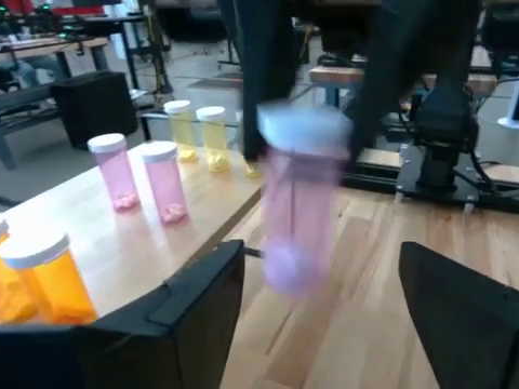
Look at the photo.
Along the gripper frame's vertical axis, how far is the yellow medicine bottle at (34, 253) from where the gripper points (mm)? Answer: 21 mm down
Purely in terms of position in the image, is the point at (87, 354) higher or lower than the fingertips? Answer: Lower
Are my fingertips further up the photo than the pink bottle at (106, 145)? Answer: No
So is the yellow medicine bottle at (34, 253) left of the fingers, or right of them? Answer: Left
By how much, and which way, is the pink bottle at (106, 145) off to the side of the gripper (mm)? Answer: 162 mm to the left
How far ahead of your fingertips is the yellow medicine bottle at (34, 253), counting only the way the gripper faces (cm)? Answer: 4.0 cm
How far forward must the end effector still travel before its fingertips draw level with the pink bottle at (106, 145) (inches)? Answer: 6.9 in
